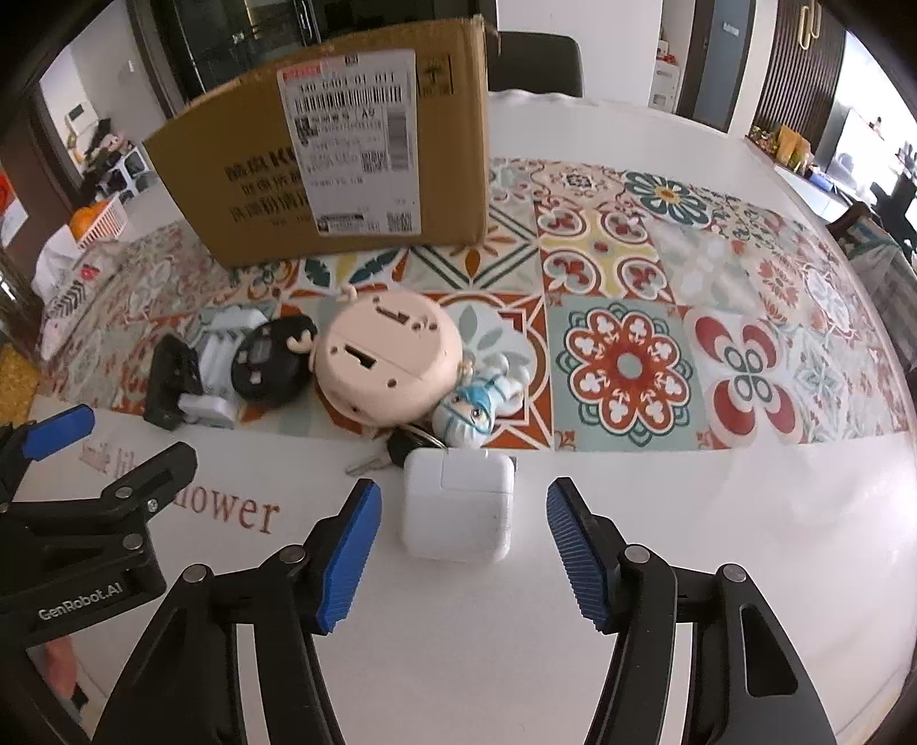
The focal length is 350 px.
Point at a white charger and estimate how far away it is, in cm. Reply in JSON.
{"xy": [457, 492], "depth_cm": 13.0}
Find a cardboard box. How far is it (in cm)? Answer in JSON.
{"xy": [250, 184], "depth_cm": 16.9}
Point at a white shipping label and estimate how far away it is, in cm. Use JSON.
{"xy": [351, 109], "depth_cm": 13.2}
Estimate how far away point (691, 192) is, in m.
0.266
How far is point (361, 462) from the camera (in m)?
0.168
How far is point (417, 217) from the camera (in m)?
0.204
